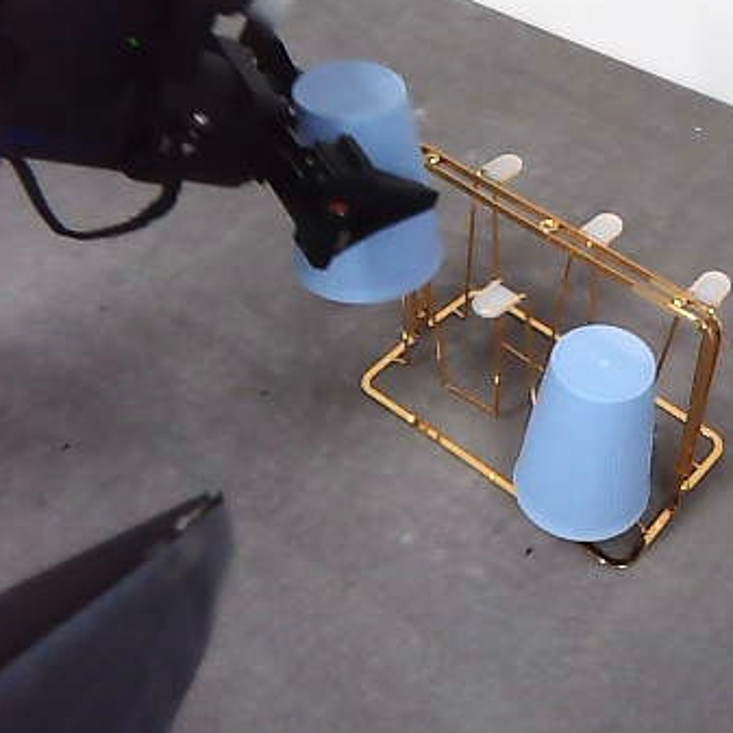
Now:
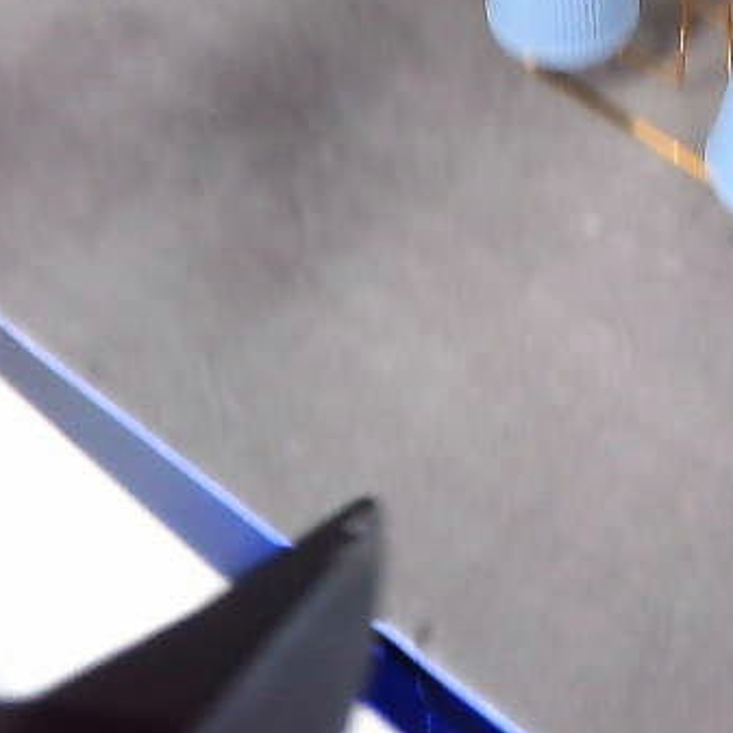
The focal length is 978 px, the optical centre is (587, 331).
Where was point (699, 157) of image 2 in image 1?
[507, 477]
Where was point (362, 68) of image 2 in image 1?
[210, 397]
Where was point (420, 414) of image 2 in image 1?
[237, 719]
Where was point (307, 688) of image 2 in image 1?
on the gripper
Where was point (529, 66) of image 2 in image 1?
[362, 398]
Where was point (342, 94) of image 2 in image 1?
[189, 420]
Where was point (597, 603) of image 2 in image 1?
out of view
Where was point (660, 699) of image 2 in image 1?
out of view
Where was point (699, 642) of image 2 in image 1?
out of view
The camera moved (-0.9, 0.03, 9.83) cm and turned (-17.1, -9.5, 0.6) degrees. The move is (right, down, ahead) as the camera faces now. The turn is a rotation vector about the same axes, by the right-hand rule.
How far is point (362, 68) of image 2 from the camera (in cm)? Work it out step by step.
Same point in image 1: (210, 397)
Lens distortion: small
With the camera's turn undone = (210, 397) rotated by (17.1, 9.5, -0.6) degrees = (380, 107)
Shift in y = 107 − 68 = 39 px
Pixels from centre = 107 − 331 = -224 px
Depth = (focal length × move down − pixels from centre × move ahead) ÷ shift = (978 × 0.03 − (-224) × 9.83) ÷ 39 = (29.34 − (-2201.92)) ÷ 39 = 2231.26 ÷ 39 = 57.2 cm
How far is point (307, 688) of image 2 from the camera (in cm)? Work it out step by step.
Same point in image 1: it moves with the camera, so can't triangulate
Depth ≈ 10.0 cm
